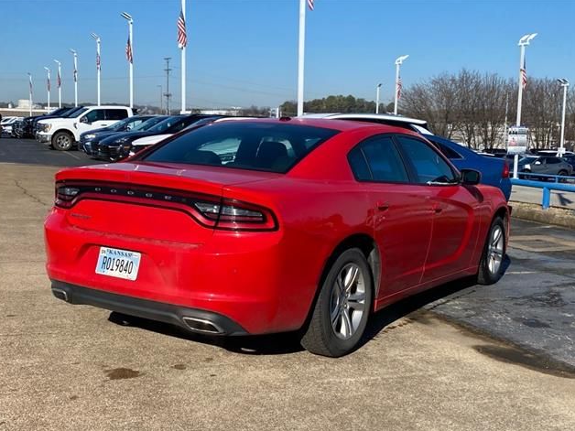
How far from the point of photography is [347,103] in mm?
51051

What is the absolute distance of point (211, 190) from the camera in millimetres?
3679

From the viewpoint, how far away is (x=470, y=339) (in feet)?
16.3

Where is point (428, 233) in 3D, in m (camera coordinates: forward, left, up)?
(5.17, -1.11, -0.14)

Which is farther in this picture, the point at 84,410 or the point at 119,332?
the point at 119,332

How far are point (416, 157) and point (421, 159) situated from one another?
0.11 metres

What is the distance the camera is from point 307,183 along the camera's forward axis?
410 centimetres

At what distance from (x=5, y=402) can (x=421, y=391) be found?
234 centimetres

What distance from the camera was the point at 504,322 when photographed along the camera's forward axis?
5.43m

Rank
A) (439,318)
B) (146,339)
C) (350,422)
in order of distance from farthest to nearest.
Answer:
(439,318) > (146,339) > (350,422)

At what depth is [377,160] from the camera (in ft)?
16.1

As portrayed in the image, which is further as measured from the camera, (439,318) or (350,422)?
(439,318)

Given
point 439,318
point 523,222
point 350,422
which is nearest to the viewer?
point 350,422

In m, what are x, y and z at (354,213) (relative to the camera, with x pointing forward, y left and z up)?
(4.26, -0.44, 0.01)

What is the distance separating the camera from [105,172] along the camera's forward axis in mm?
4060

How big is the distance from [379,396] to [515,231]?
8479 mm

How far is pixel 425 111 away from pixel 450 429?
59998 mm

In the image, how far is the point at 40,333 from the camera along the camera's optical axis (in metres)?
4.69

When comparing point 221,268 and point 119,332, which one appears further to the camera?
point 119,332

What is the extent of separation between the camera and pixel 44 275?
6.41m

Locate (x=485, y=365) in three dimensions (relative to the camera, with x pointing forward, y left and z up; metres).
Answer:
(4.37, -1.32, -1.00)

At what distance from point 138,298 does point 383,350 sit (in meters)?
1.78

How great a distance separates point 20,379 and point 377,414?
2.08 m
